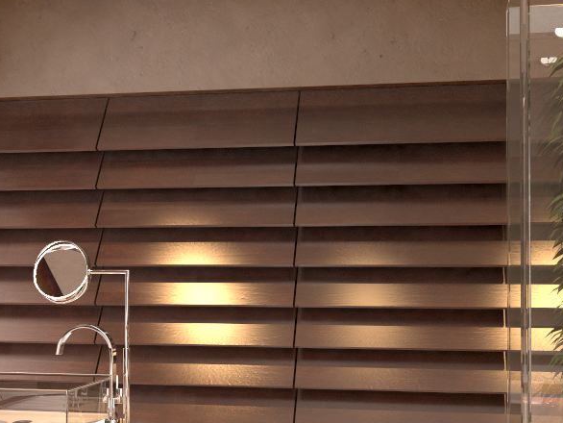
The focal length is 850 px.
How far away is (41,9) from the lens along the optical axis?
4380 mm

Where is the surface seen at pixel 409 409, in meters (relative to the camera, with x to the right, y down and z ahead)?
(0.59, 0.91, 3.88)

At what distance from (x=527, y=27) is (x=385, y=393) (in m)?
2.36

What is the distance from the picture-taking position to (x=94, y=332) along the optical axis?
415cm

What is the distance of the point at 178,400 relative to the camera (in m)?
4.08

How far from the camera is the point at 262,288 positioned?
13.2 ft

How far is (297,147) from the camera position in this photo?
414 cm

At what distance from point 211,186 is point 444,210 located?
1.10 meters

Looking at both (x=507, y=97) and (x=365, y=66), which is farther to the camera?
(x=365, y=66)

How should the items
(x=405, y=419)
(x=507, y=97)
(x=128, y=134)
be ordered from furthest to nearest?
(x=128, y=134), (x=405, y=419), (x=507, y=97)

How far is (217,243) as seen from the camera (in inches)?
162

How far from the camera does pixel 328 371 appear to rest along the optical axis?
3947 millimetres

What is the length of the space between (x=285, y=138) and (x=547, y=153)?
2211mm

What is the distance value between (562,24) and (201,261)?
2448mm

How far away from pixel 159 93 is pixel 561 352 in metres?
2.85

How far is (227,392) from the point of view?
13.3 feet

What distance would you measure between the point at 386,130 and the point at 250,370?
1.30 metres

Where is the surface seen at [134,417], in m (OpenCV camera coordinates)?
(-0.71, 0.99, 4.06)

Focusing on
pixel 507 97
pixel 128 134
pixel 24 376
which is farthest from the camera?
pixel 128 134

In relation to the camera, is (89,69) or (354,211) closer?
(354,211)

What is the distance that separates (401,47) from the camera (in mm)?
4042

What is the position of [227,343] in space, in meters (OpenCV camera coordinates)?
(-0.26, 0.62, 4.00)
